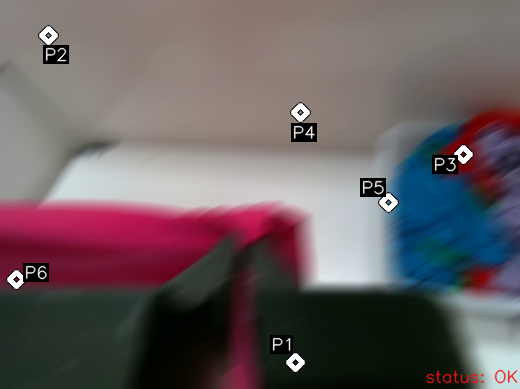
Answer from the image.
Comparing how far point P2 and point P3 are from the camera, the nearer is point P3.
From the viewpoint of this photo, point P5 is 0.549m away.
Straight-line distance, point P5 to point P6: 0.519m.
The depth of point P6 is 0.172m.
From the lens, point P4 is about 0.678m away.
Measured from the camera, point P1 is 0.031m away.
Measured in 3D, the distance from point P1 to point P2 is 0.812m.
